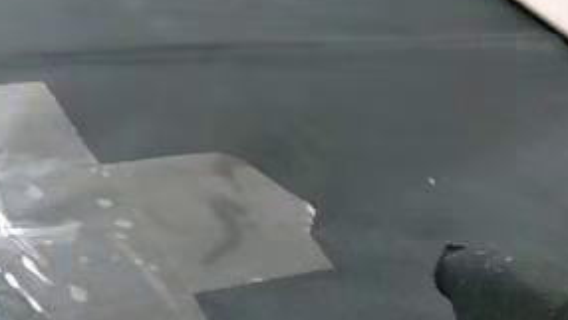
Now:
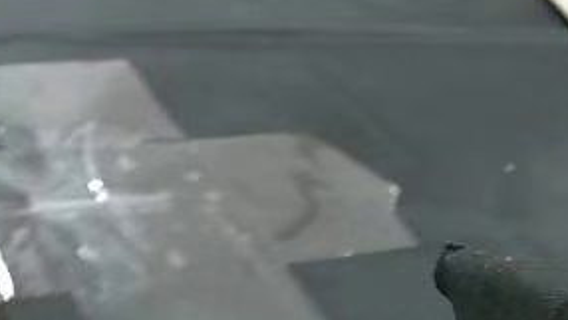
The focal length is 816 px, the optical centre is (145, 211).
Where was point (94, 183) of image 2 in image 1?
out of view
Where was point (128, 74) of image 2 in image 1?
[43, 97]
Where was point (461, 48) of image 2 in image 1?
[392, 57]
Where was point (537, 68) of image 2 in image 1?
[468, 75]
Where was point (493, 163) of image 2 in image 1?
[417, 177]
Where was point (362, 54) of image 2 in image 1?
[290, 67]
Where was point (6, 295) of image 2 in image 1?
out of view
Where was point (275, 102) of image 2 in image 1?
[195, 121]
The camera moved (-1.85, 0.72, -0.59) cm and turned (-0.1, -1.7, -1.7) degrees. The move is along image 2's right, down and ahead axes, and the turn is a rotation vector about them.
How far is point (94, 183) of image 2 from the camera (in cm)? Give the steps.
Match in image 1: out of view, so can't triangulate
Depth ≈ 22.5 cm
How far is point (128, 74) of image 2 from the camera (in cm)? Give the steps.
Match in image 1: (43, 97)
Lens distortion: small
With the camera's turn undone = (43, 97) rotated by (0.1, 1.7, 1.7) degrees = (71, 93)
Shift in x = 71 − 128 = -57 px
Pixels from centre = 71 − 145 = -74 px
Depth = (focal length × move right − pixels from centre × move ahead) ÷ shift = (816 × (-1.85) − (-74) × (-0.59)) ÷ (-57) = (-1509.6 − 43.66) ÷ (-57) = -1553.26 ÷ (-57) = 27.3 cm
